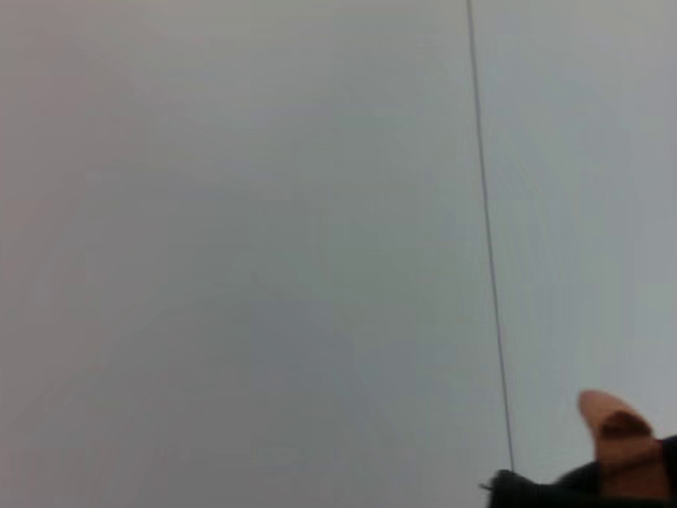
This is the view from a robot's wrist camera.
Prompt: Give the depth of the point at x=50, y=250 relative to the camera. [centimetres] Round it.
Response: 35 centimetres from the camera.

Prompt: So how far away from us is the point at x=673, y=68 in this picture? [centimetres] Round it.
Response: About 76 centimetres.

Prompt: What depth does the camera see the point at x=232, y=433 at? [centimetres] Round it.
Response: About 41 centimetres.

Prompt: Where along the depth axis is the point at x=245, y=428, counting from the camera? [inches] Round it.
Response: Its depth is about 17 inches.

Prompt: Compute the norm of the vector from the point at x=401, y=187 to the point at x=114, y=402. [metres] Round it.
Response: About 0.23 metres apart.

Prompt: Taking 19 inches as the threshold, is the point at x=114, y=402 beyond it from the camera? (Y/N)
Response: N

